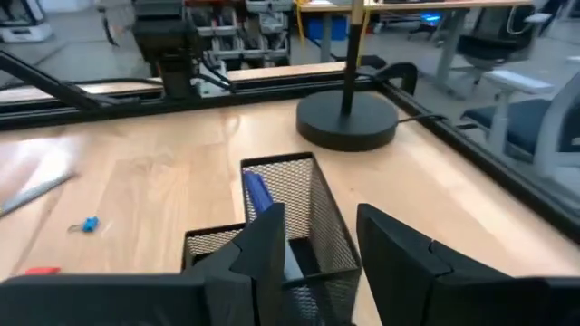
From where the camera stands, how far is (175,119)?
46.8cm

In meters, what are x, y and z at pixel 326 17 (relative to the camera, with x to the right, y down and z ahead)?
(0.272, -1.134, 2.242)

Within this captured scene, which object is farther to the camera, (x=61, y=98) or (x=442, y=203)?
(x=61, y=98)

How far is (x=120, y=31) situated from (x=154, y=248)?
2621 millimetres

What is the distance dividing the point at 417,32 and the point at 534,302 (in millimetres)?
4891

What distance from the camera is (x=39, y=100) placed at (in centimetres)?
48.1

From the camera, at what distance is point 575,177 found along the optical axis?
1.359 metres

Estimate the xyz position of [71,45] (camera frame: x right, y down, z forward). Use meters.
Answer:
(-2.825, -1.523, 3.699)

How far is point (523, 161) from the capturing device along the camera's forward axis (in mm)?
1215

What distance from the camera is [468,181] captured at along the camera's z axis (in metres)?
0.342

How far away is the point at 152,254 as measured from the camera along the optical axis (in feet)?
0.860

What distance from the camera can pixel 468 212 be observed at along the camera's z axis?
0.302m

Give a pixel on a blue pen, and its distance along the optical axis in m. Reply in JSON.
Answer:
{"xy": [256, 194], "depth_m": 0.198}

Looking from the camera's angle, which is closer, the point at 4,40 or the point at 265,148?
the point at 265,148

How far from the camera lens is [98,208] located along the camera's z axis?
30.7 centimetres

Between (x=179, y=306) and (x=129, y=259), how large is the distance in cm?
26.6

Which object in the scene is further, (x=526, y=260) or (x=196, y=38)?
(x=196, y=38)

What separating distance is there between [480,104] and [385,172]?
8.461ft
